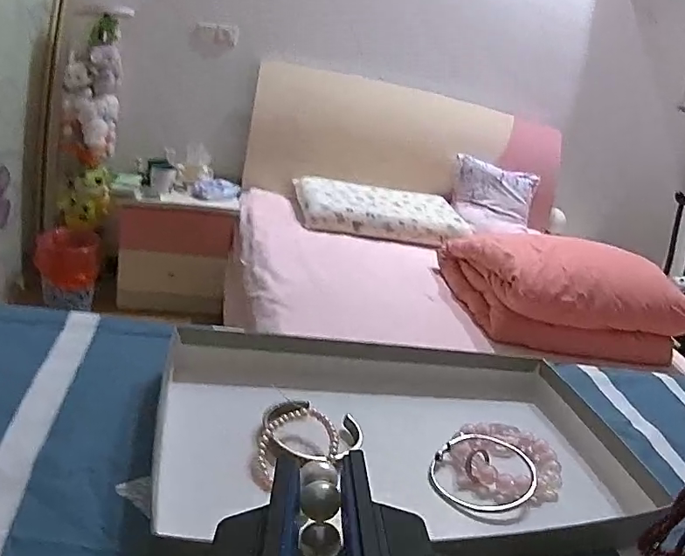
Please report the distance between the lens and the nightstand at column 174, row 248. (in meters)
1.970
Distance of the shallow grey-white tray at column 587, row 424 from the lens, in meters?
0.395
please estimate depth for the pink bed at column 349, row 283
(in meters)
1.513
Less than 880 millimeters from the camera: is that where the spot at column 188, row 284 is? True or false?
false
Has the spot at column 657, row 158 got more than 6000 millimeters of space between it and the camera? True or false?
false
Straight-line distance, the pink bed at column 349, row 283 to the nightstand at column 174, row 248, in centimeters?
80.6
